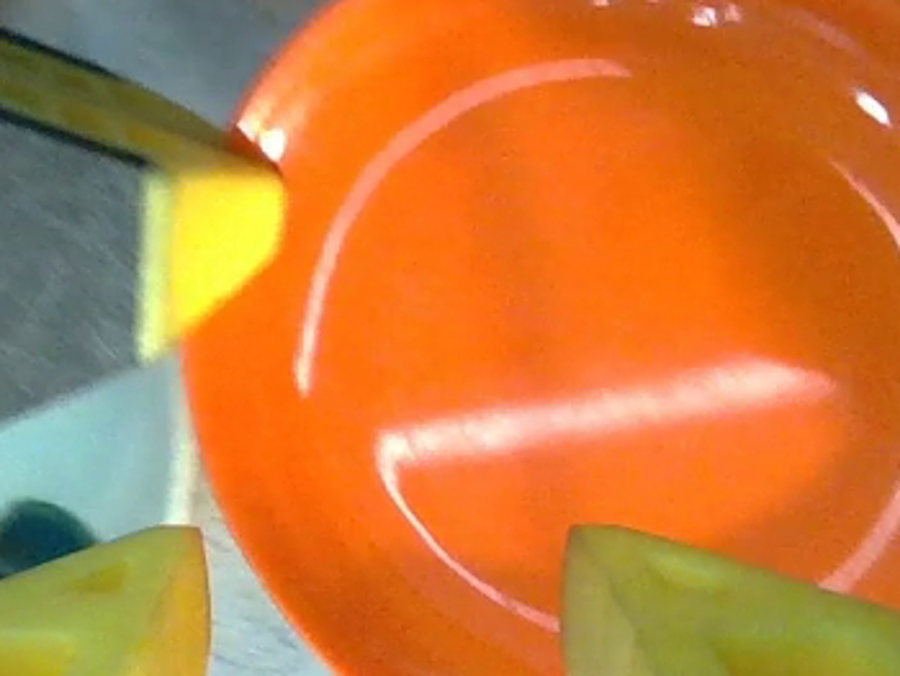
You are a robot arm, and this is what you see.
Prompt: Please estimate how far the orange plate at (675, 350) lies ahead of the gripper tips along its pointing axis.
Response: About 3.0 inches.

Prompt: Gripper needs to go left or right to reach the orange plate?
Response: From what I can see, right.

